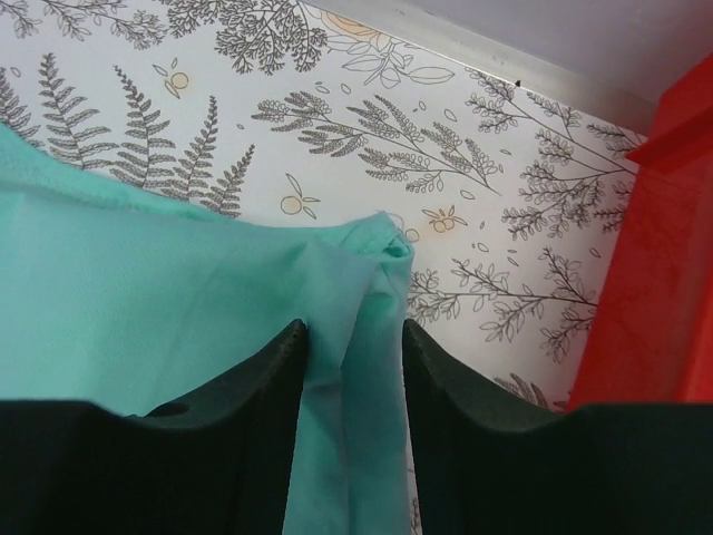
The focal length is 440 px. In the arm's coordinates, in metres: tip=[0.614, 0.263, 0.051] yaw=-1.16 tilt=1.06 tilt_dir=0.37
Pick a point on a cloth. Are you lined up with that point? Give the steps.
Cloth: at (137, 294)
Where the gripper would land if lowered vertically: (352, 328)
Offset right in the image ~ -0.076 m
Offset up in the image ~ 0.013 m
Image right, in the arm's axes = (cos(yaw), sin(yaw)) = (cos(-1.16), sin(-1.16)) = (0.399, -0.917)
Image up, in the arm's axes = (-sin(yaw), cos(yaw)) = (0.917, 0.399)
Move = offset right * image right + offset up * image up = -0.076 * (0.399, -0.917) + 0.013 * (0.917, 0.399) = (-0.018, 0.075) m
Target = tip + move = (0.614, 0.263) + (-0.018, 0.075) = (0.596, 0.338) m
Length of the move = sqrt((-0.018)**2 + 0.075**2) = 0.077 m
Lined up (within 0.02 m)? 0.077 >= 0.02, so no
